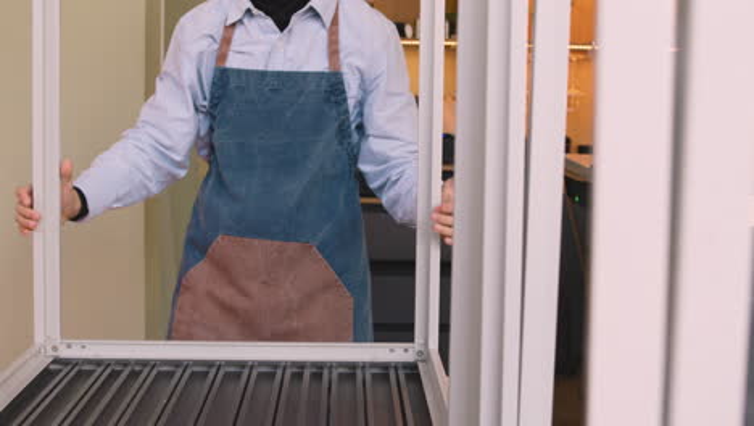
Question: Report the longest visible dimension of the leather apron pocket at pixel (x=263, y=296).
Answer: I'd put the leather apron pocket at pixel (x=263, y=296) at 0.35 metres.

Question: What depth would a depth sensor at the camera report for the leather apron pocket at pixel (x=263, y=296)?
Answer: It's 2.89 metres away.

